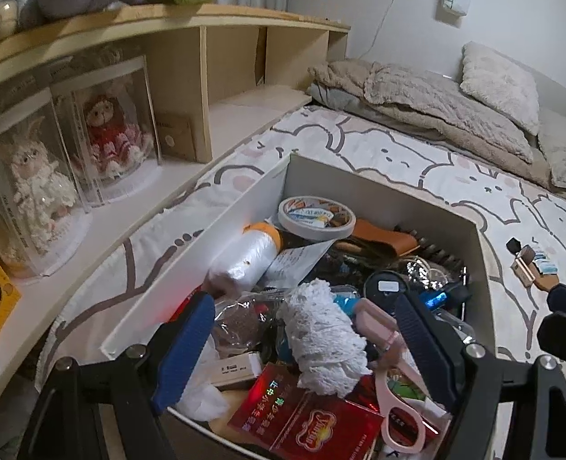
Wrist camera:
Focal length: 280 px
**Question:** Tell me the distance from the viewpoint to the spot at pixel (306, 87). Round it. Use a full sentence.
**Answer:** The spot at pixel (306, 87) has a depth from the camera of 96 cm.

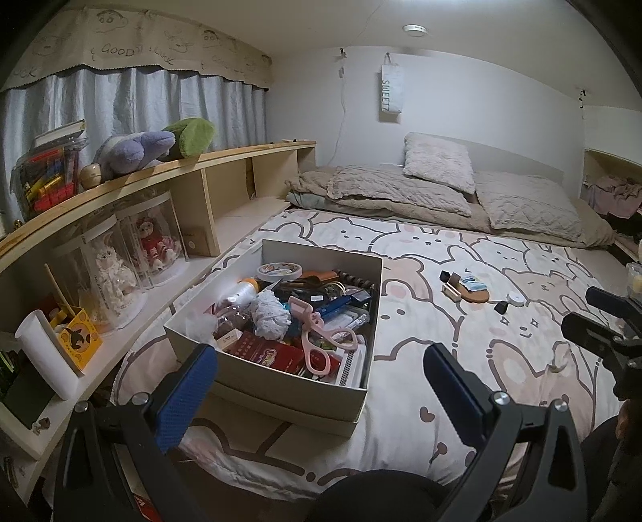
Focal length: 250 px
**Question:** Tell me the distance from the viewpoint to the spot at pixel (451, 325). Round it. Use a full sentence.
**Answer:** The spot at pixel (451, 325) has a depth from the camera of 46 cm.

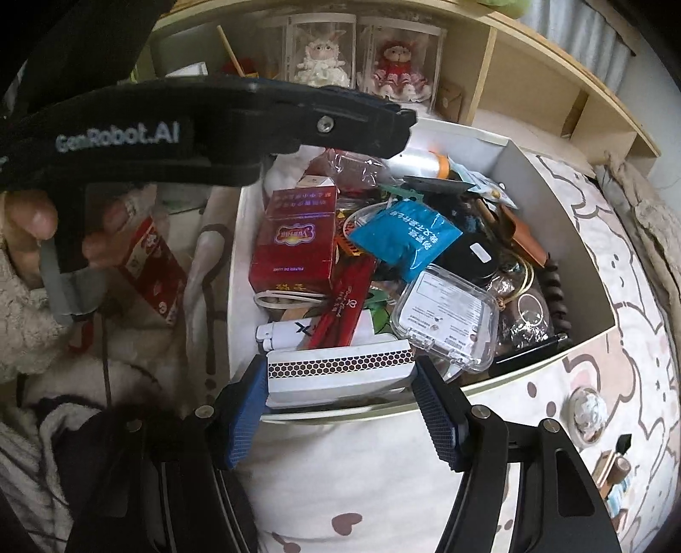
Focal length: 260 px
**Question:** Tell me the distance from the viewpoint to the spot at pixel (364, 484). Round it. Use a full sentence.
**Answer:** The spot at pixel (364, 484) has a depth from the camera of 18 cm.

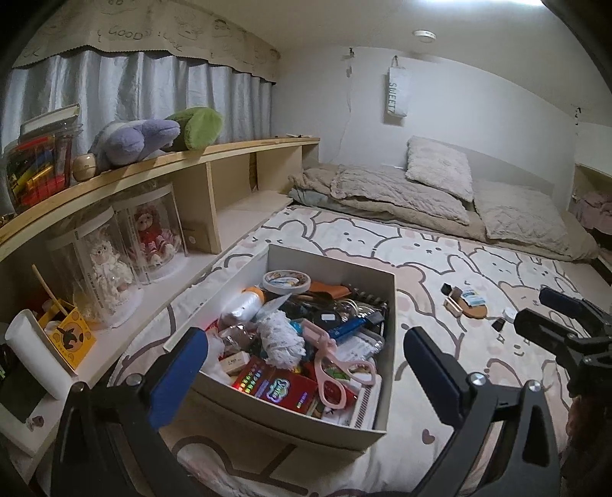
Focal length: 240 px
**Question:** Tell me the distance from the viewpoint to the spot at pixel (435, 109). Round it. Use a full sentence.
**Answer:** The spot at pixel (435, 109) has a depth from the camera of 98 cm.

